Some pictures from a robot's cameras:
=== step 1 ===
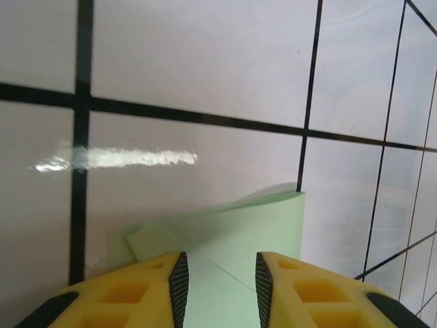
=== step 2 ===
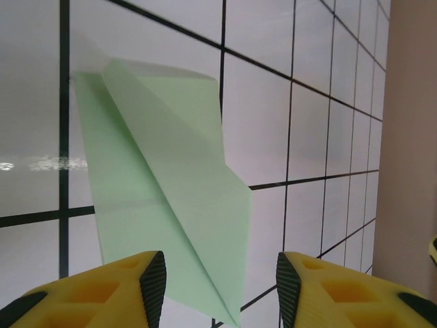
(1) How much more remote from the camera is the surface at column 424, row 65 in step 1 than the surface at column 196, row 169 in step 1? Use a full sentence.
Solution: How much farther the surface at column 424, row 65 in step 1 is than the surface at column 196, row 169 in step 1 from the camera: 13.0 cm.
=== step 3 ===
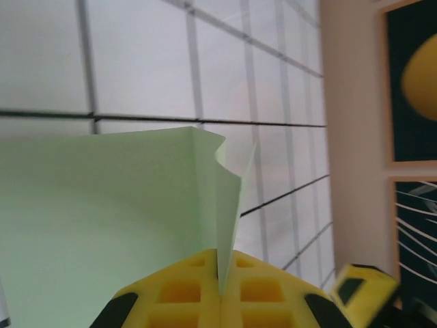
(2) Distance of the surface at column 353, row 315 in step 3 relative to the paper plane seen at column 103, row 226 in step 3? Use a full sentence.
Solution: The actual distance between the paper plane seen at column 103, row 226 in step 3 and the surface at column 353, row 315 in step 3 is close to 21.1 cm.
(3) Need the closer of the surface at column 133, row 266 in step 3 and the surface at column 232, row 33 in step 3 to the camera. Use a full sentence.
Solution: Between the surface at column 133, row 266 in step 3 and the surface at column 232, row 33 in step 3, the one that comes first in depth is the surface at column 133, row 266 in step 3.
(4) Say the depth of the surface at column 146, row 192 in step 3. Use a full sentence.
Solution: The distance between the camera and the surface at column 146, row 192 in step 3 comes out to 19.3 cm.
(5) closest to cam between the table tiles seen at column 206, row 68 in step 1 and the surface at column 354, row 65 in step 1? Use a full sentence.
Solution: Out of the table tiles seen at column 206, row 68 in step 1 and the surface at column 354, row 65 in step 1, closest to the camera is the table tiles seen at column 206, row 68 in step 1.
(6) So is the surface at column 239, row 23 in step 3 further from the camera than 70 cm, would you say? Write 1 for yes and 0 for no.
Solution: 0
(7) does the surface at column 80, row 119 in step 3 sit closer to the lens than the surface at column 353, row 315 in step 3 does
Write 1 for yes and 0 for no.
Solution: 1
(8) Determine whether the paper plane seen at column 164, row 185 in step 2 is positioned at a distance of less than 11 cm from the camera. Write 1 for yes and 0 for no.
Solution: 0
